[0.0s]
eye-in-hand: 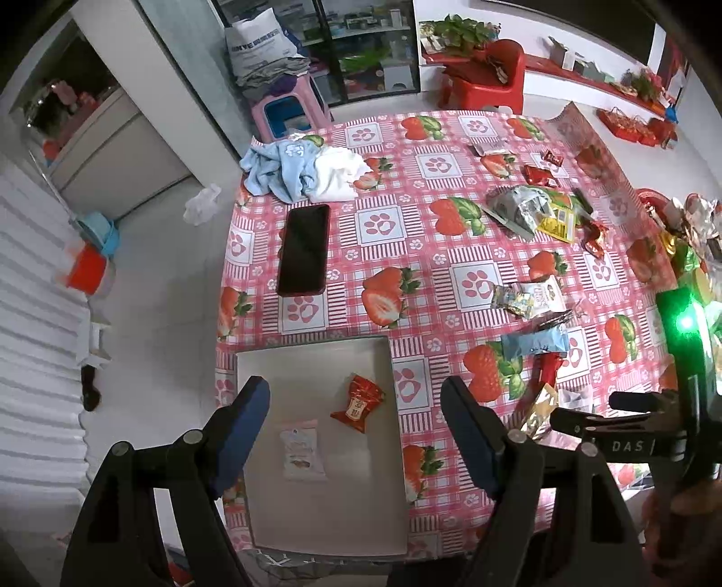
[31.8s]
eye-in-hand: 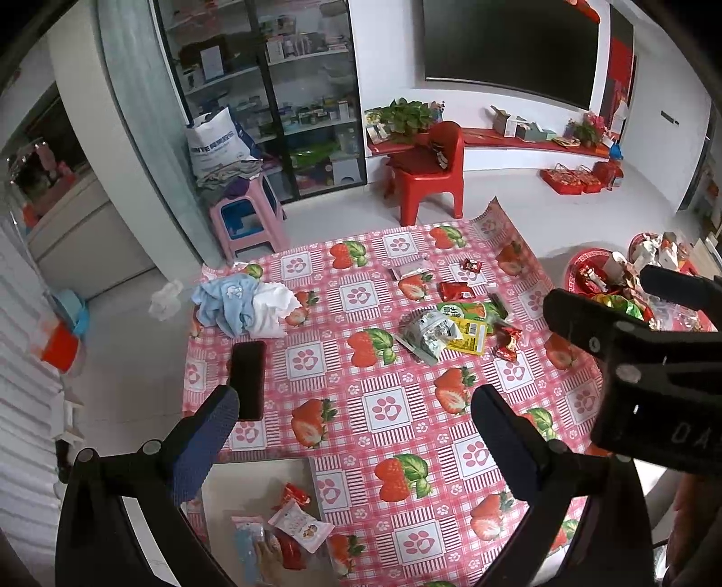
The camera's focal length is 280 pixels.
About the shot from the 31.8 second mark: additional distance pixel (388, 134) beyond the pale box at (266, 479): 119.7 centimeters
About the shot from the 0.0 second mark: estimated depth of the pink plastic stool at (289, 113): 107.1 centimeters
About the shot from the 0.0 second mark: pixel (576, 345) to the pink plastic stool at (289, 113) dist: 140.5 centimeters
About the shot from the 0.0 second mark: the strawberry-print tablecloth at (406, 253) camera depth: 40.0 centimeters
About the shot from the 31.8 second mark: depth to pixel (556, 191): 175.1 centimeters
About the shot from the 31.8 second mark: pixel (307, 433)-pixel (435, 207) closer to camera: Pixel (307, 433)
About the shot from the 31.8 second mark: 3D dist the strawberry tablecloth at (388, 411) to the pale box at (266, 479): 24.1 centimeters
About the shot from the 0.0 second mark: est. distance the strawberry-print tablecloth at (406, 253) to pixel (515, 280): 16.9 centimeters
